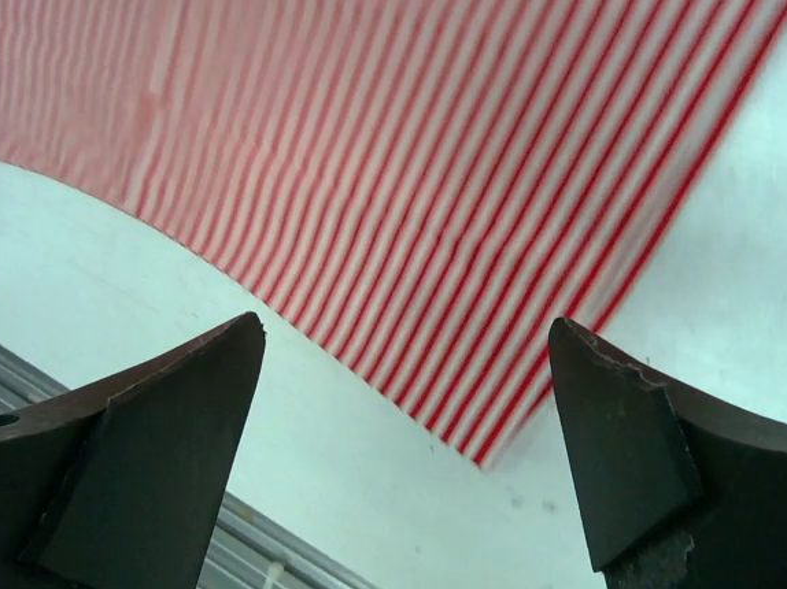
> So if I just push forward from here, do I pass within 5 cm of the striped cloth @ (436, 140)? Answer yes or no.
yes
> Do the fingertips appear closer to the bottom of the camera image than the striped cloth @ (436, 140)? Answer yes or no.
yes
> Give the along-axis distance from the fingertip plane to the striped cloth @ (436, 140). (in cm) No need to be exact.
11 cm
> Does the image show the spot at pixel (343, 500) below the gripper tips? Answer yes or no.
yes
